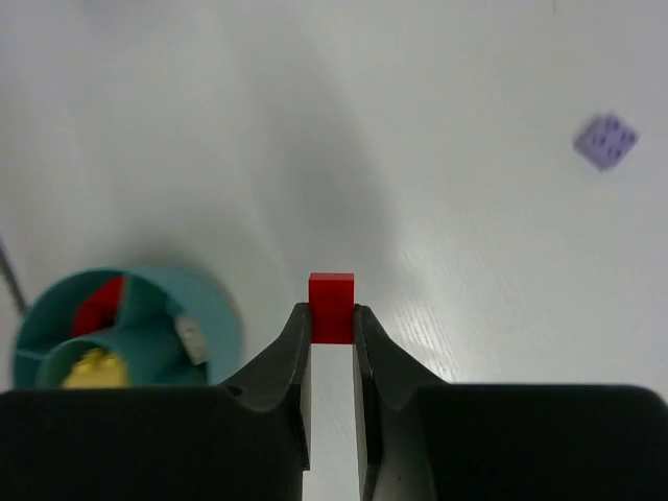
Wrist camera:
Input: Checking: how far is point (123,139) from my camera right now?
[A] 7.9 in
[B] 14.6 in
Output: [B] 14.6 in
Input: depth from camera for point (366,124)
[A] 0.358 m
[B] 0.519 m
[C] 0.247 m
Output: [A] 0.358 m
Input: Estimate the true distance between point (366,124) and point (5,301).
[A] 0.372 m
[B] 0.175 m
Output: [A] 0.372 m
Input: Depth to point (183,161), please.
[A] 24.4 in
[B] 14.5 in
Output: [B] 14.5 in
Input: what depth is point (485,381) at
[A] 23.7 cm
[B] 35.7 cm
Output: [B] 35.7 cm
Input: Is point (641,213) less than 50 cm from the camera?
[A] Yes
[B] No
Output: [A] Yes
